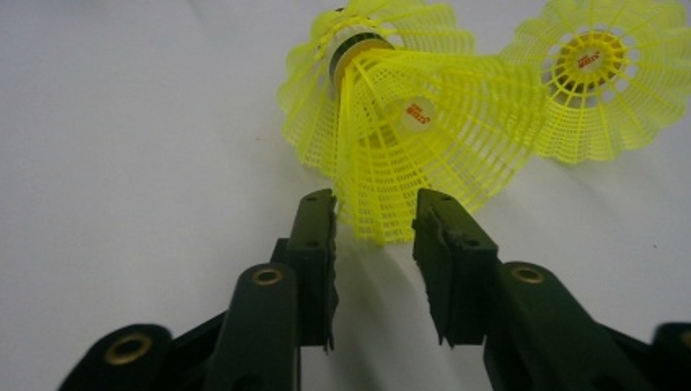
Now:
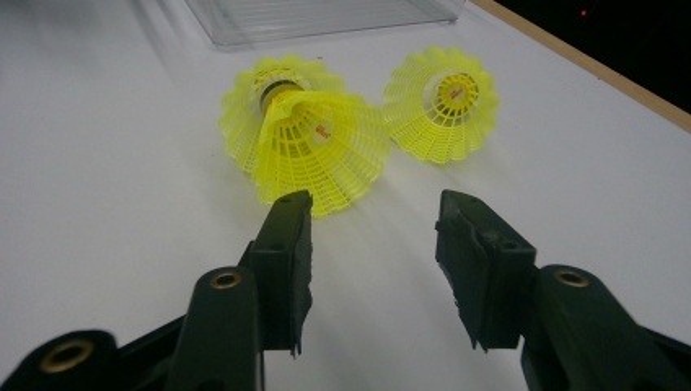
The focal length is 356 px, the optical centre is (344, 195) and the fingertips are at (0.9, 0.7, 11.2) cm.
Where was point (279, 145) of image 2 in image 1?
[355, 130]
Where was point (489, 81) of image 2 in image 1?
[683, 44]
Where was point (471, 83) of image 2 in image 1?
[621, 47]
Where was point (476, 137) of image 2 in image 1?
[635, 129]
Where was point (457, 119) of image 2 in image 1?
[588, 98]
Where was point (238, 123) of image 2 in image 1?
[300, 93]
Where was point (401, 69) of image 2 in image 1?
[532, 22]
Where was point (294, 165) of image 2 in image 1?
[374, 159]
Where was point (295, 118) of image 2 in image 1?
[378, 90]
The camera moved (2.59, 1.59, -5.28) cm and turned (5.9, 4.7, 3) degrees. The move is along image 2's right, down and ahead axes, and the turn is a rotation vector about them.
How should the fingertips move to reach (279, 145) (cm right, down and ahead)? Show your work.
In image 1: (355, 130)
Lens distortion: small
With the camera's turn undone = (355, 130) rotated by (-5.9, -4.7, -3) degrees = (323, 168)
Shift in x = 323 - 279 = 44 px
Pixels from centre = 323 - 344 = -21 px
Depth = (focal length * move right - pixels from centre * move ahead) / shift = (356 * 2.59 - (-21) * (-5.28)) / 44 = (922.04 - 110.88) / 44 = 811.16 / 44 = 18.4 cm
Right of the camera = (x - centre x) * depth / focal length = (279 - 344) * 18.4 / 356 = -3.4 cm
Down from the camera = (y - centre y) * depth / focal length = (145 - 195) * 18.4 / 356 = -2.6 cm
From the fingertips = (right, down, depth) - fingertips = (-3.4, -2.6, 18.4) - (0.9, 0.7, 11.2) = (-4.3, -3.3, 7.2) cm
Would closing now pinch that exact spot? no
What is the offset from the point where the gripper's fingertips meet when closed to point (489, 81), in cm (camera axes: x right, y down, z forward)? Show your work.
In image 1: (683, 44)
Lens distortion: small
With the camera's turn undone = (683, 44) rotated by (-5.9, -4.7, -3) degrees = (614, 79)
Shift in x = 614 - 489 = 125 px
Pixels from centre = 614 - 344 = 270 px
Depth = (focal length * move right - pixels from centre * move ahead) / shift = (356 * 2.59 - 270 * (-5.28)) / 125 = (922.04 - (-1425.6)) / 125 = 2347.64 / 125 = 18.8 cm
Right of the camera = (x - centre x) * depth / focal length = (489 - 344) * 18.8 / 356 = 7.7 cm
Down from the camera = (y - centre y) * depth / focal length = (81 - 195) * 18.8 / 356 = -6.0 cm
From the fingertips = (right, down, depth) - fingertips = (7.7, -6.0, 18.8) - (0.9, 0.7, 11.2) = (6.8, -6.7, 7.6) cm
Would closing now pinch that exact spot? no
